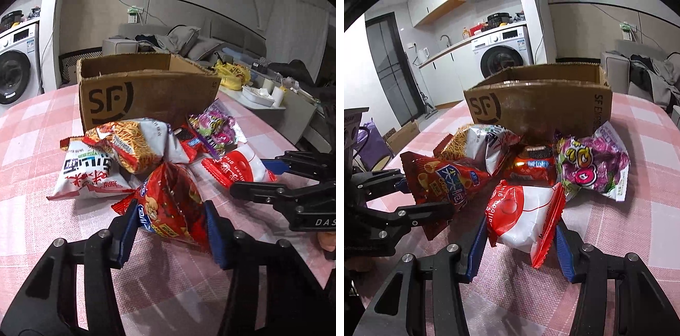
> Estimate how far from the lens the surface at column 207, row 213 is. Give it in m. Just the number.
0.109
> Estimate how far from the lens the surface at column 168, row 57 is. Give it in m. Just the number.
0.330
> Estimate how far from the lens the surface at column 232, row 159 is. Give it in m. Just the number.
0.176
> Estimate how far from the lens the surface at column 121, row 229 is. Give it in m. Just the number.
0.085
